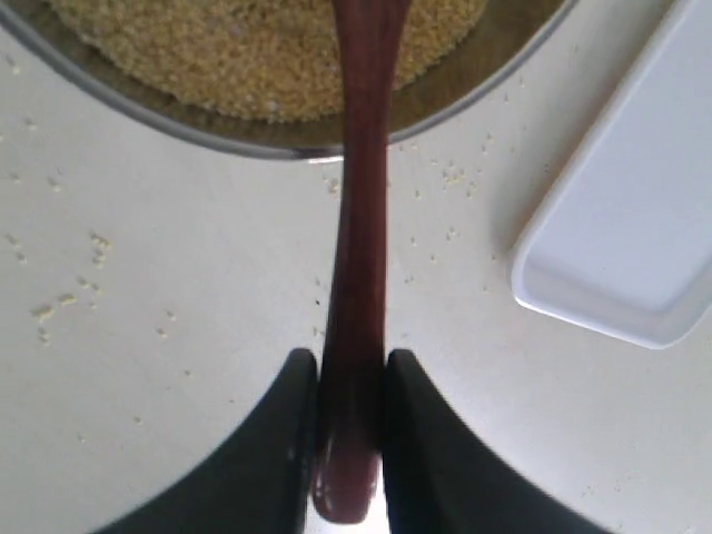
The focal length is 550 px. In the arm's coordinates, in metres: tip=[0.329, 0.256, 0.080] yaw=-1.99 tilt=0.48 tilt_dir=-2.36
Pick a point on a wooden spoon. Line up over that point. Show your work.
Wooden spoon: at (369, 25)
Spot straight below the gripper: (240, 223)
Gap right in the image: about 0.010 m
Gap up in the image: about 0.071 m
Image right, in the arm's axes = (cos(yaw), sin(yaw)) = (cos(-1.99), sin(-1.99)) = (-0.407, -0.913)
Image up, in the arm's axes = (-sin(yaw), cos(yaw)) = (0.913, -0.407)
Move = gap right * image right + gap up * image up = 0.010 * (-0.407, -0.913) + 0.071 * (0.913, -0.407) = (0.061, -0.038) m
Goal = tip + move = (0.329, 0.256) + (0.061, -0.038) = (0.390, 0.218) m
Distance to move = sqrt(0.061^2 + (-0.038)^2) = 0.072 m
Lined up before moving (within 0.02 m)? 0.072 >= 0.02, so no
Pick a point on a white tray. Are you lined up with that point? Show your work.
White tray: at (614, 250)
Spot straight below the gripper: (240, 223)
Gap right in the image: about 0.196 m
Gap up in the image: about -0.058 m
Image right, in the arm's axes = (cos(yaw), sin(yaw)) = (cos(-1.99), sin(-1.99)) = (-0.407, -0.913)
Image up, in the arm's axes = (-sin(yaw), cos(yaw)) = (0.913, -0.407)
Move = gap right * image right + gap up * image up = 0.196 * (-0.407, -0.913) + (-0.058) * (0.913, -0.407) = (-0.133, -0.155) m
Goal = tip + move = (0.329, 0.256) + (-0.133, -0.155) = (0.196, 0.101) m
Distance to move = sqrt((-0.133)^2 + (-0.155)^2) = 0.204 m
Lined up (within 0.02 m)? 0.204 >= 0.02, so no
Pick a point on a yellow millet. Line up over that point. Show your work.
Yellow millet: at (236, 58)
Spot straight below the gripper: (240, 223)
Gap right in the image: about -0.011 m
Gap up in the image: about 0.064 m
Image right, in the arm's axes = (cos(yaw), sin(yaw)) = (cos(-1.99), sin(-1.99)) = (-0.407, -0.913)
Image up, in the arm's axes = (-sin(yaw), cos(yaw)) = (0.913, -0.407)
Move = gap right * image right + gap up * image up = -0.011 * (-0.407, -0.913) + 0.064 * (0.913, -0.407) = (0.063, -0.016) m
Goal = tip + move = (0.329, 0.256) + (0.063, -0.016) = (0.392, 0.240) m
Distance to move = sqrt(0.063^2 + (-0.016)^2) = 0.065 m
Lined up before moving (within 0.02 m)? 0.065 >= 0.02, so no
